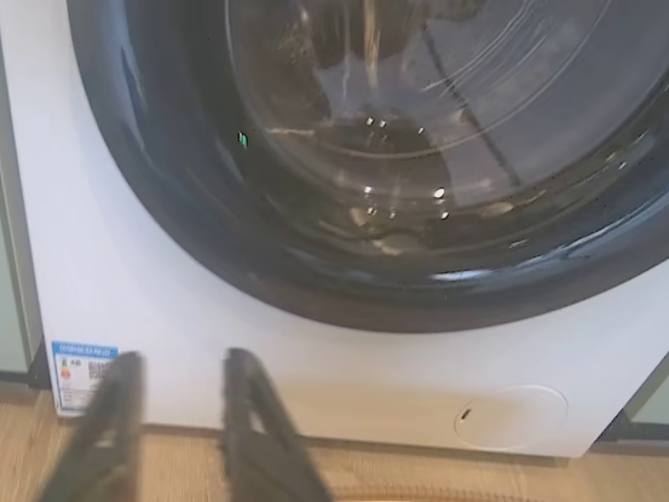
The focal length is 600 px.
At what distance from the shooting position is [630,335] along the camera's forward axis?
0.612 meters

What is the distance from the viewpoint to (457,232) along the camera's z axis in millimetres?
496

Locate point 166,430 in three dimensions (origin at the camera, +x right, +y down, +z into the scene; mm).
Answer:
(-196, 213, 665)

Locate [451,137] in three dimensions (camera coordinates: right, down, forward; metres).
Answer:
(0.087, -0.086, 0.490)

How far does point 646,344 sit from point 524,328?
125 mm

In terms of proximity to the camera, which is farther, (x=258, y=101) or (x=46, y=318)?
(x=46, y=318)

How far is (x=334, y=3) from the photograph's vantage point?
423mm

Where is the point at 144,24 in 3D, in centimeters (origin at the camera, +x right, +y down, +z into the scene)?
(-12.0, -14.5, 36.9)

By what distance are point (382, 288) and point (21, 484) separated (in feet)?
1.434

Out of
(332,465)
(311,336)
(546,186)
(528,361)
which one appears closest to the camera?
(546,186)

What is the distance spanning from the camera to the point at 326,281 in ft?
1.606

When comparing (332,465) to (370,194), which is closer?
(370,194)

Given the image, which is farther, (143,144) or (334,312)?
(334,312)

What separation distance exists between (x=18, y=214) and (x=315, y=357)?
307mm

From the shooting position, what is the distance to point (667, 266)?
562 mm

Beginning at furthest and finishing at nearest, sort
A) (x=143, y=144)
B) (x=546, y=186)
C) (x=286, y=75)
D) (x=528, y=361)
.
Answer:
1. (x=528, y=361)
2. (x=546, y=186)
3. (x=286, y=75)
4. (x=143, y=144)

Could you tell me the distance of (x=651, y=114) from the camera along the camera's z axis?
0.452 meters

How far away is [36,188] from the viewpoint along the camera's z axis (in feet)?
1.448

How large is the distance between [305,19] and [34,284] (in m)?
0.331

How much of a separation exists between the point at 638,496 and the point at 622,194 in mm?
448

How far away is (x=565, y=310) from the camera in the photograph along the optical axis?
58.0 cm

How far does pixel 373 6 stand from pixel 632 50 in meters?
0.176

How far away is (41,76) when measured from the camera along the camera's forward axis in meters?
0.394
